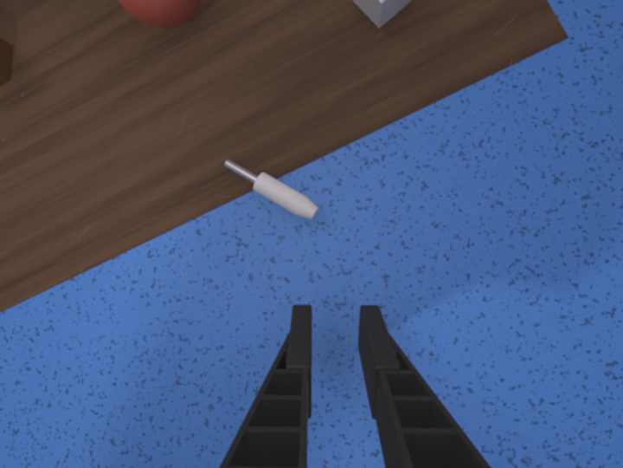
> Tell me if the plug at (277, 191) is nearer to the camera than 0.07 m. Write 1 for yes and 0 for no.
0
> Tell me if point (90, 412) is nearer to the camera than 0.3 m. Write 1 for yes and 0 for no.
1
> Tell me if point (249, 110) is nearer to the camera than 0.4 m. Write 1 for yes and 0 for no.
1
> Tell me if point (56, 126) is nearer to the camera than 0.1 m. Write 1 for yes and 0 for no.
0
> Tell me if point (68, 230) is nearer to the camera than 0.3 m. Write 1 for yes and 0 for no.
1
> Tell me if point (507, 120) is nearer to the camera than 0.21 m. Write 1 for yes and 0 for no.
1
